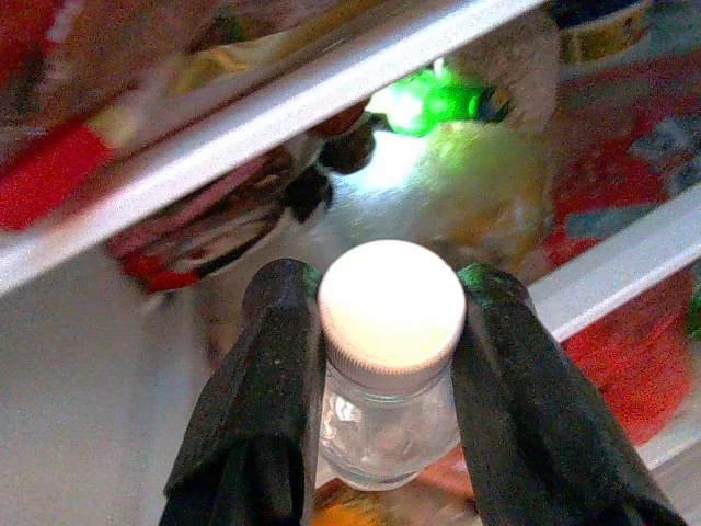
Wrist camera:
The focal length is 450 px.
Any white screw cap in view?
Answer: Yes
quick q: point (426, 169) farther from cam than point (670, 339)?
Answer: Yes
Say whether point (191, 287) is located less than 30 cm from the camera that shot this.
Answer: No
